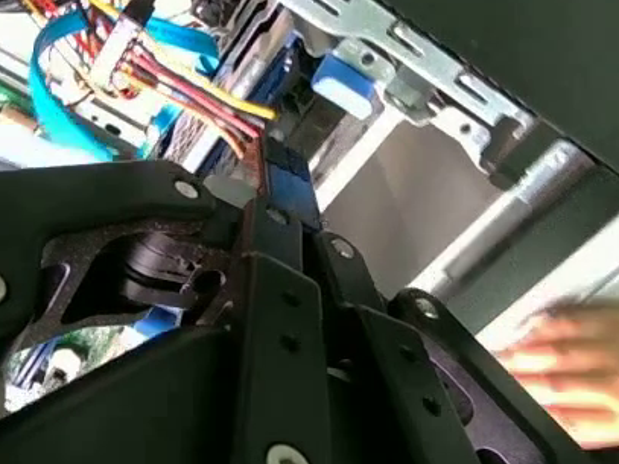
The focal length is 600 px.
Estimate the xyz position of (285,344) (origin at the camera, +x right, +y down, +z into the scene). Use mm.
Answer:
(-4, 16, 86)

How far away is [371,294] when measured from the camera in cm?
12.0

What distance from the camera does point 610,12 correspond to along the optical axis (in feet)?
0.47

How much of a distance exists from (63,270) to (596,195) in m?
0.14

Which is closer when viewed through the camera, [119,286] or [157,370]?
[157,370]

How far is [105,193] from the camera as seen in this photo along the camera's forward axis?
3.80 inches

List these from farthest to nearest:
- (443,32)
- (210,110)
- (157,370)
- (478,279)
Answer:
(478,279), (210,110), (443,32), (157,370)

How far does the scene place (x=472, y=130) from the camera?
0.572 feet

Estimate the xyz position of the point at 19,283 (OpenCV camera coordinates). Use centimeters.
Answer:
(-3.6, 0.6, 7.1)

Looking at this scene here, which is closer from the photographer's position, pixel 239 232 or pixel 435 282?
pixel 239 232

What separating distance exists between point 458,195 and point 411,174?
56 millimetres

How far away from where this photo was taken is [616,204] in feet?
0.57

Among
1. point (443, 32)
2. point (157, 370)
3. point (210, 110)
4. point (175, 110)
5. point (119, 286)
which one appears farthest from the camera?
point (175, 110)

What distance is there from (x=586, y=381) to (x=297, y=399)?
0.39 meters

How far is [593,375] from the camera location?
40.9cm

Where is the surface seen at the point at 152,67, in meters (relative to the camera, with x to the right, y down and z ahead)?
(-0.040, -0.042, 0.150)

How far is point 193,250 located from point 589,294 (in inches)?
15.33

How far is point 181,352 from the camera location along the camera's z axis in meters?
0.08

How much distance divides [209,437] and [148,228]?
4.3cm

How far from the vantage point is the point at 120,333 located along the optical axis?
392 millimetres

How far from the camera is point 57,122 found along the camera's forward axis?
138 millimetres
